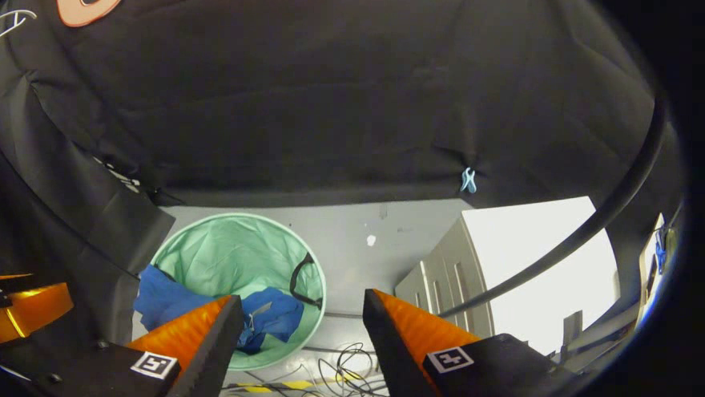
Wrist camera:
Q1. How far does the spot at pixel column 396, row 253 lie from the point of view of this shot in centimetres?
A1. Approx. 119.5 cm.

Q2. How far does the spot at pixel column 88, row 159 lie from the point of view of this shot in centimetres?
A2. Approx. 54.0 cm.

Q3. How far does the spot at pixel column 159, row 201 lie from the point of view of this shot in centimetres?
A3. Approx. 98.3 cm.

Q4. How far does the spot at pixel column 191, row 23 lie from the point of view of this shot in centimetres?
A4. Approx. 41.3 cm.

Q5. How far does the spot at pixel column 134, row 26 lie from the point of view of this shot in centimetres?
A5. Approx. 33.1 cm.

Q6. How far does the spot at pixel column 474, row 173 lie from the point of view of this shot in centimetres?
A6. Approx. 127.3 cm.

